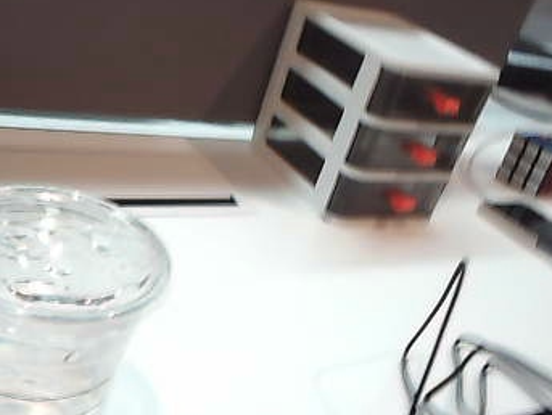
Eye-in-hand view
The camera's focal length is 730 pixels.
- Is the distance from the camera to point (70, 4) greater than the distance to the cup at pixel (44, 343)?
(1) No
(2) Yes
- 2
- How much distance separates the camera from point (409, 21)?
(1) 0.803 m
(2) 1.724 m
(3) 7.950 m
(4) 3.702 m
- 1
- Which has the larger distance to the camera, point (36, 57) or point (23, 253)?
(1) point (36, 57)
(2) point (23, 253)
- 1
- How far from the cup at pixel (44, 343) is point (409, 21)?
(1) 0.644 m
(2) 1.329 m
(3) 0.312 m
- 1
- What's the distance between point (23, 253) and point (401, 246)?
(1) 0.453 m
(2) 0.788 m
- 1
